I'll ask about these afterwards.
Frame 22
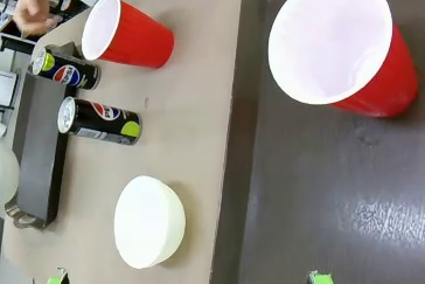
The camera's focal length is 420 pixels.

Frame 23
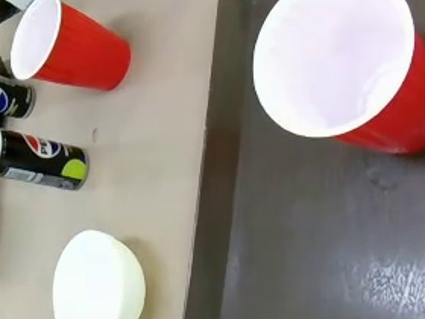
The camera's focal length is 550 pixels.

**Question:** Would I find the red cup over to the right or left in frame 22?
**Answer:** left

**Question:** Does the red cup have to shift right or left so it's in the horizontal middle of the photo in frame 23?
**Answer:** right

